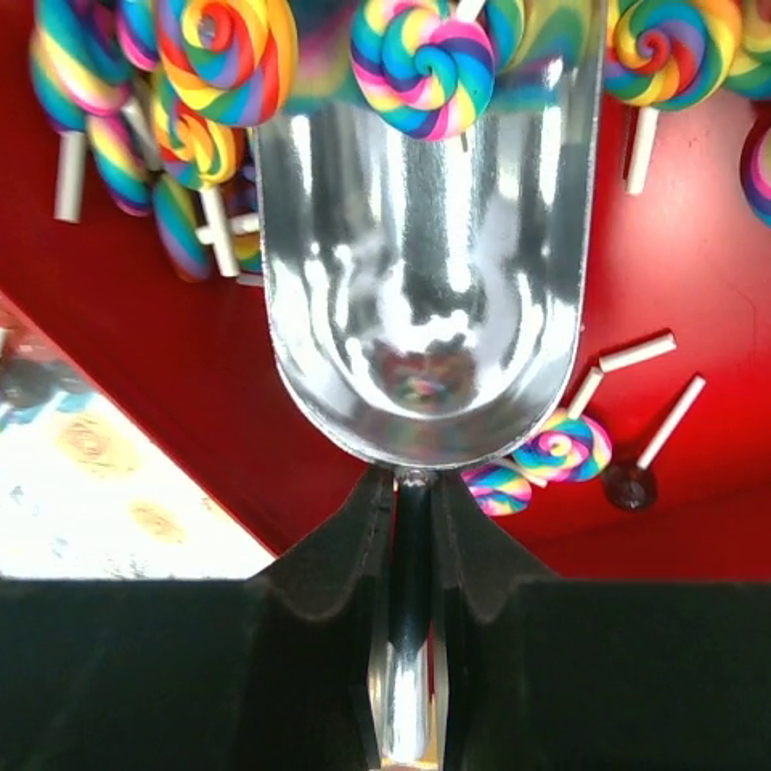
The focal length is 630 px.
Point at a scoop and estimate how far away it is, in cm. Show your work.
Location: (424, 264)
Endpoints: (265, 265), (582, 290)
Apparent size = sqrt((582 - 265)^2 + (290 - 265)^2) = 318 px
Physical size: about 5.7 cm
Distance from the camera = focal length * physical size / apparent size = 630 * 5.7 / 318 = 11.3 cm
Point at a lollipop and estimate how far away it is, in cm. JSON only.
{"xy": [670, 52], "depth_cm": 9.8}
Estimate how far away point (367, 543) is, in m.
0.093
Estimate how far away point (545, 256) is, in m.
0.111
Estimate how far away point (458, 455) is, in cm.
11.9
